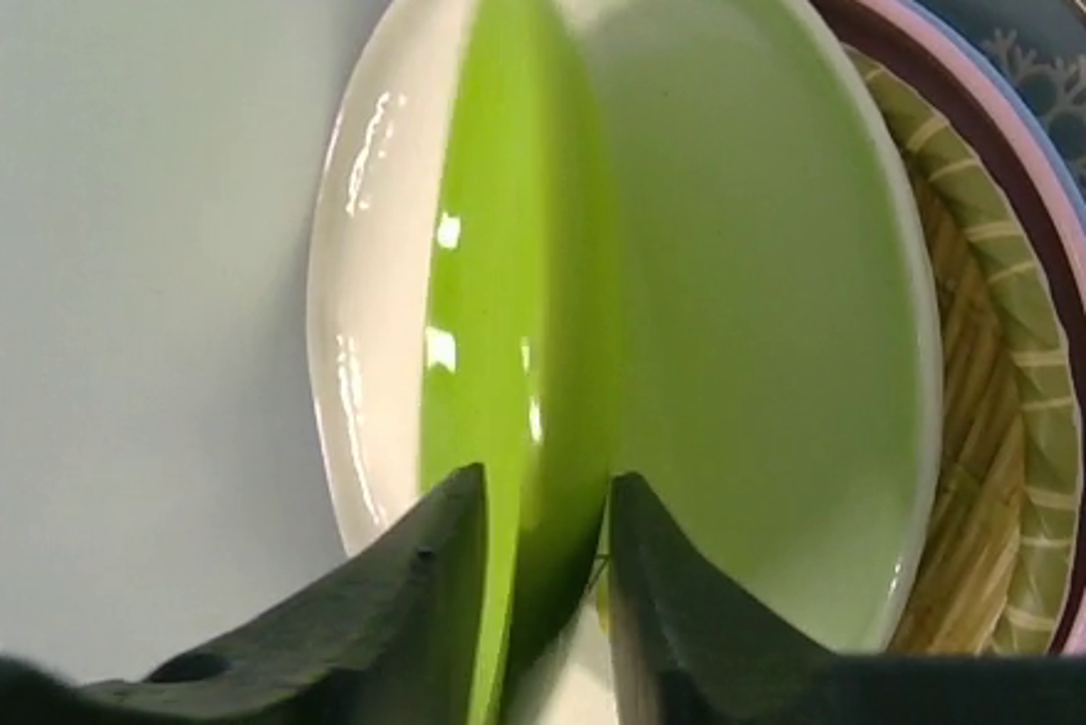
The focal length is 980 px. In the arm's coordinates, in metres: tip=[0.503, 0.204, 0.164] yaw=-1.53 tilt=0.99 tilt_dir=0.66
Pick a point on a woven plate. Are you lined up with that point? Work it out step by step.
Woven plate: at (1013, 587)
Spot straight below the gripper: (730, 442)
Error right in the picture ~ 0.051 m
Error up in the picture ~ -0.018 m
Picture right, in the arm's axes = (cos(yaw), sin(yaw)) = (cos(-1.53), sin(-1.53)) = (0.041, -0.999)
Picture up, in the arm's axes = (-sin(yaw), cos(yaw)) = (0.999, 0.041)
Move = error right * picture right + error up * picture up = 0.051 * (0.041, -0.999) + (-0.018) * (0.999, 0.041) = (-0.016, -0.052) m
New position = tip + move = (0.503, 0.204) + (-0.016, -0.052) = (0.487, 0.152) m
Length of the move = sqrt((-0.016)**2 + (-0.052)**2) = 0.054 m
Lined up (within 0.02 m)? 0.054 >= 0.02, so no
